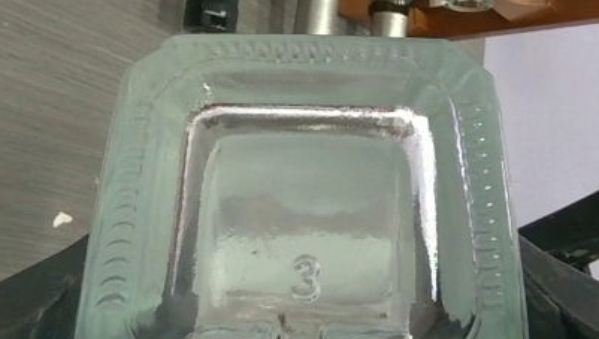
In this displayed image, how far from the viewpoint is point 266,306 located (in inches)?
3.53

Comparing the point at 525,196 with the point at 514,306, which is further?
the point at 525,196

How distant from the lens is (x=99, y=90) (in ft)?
1.105

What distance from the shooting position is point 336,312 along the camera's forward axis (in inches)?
3.52

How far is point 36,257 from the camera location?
1.015 feet

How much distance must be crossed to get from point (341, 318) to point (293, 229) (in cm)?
1.4

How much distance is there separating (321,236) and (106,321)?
32mm

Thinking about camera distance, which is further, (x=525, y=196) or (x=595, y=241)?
(x=525, y=196)

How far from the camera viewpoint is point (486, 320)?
0.089 metres

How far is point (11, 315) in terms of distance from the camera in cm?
8.7

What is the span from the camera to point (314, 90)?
0.339ft

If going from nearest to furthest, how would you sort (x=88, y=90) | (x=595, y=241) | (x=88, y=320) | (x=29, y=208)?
(x=88, y=320), (x=595, y=241), (x=29, y=208), (x=88, y=90)

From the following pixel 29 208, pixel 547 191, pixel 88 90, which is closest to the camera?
pixel 29 208

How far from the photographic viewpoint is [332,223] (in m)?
0.094

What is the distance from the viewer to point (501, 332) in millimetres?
88

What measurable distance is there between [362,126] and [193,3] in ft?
0.896

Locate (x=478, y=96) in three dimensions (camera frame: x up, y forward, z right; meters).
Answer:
(0.011, 0.099, 0.028)

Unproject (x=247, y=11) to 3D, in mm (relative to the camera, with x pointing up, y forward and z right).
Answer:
(106, 431, -35)

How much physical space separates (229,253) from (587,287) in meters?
0.053

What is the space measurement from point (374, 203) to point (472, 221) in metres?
0.014

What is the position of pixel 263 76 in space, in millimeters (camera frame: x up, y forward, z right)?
(15, 106, -6)

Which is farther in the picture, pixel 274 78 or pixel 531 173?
pixel 531 173
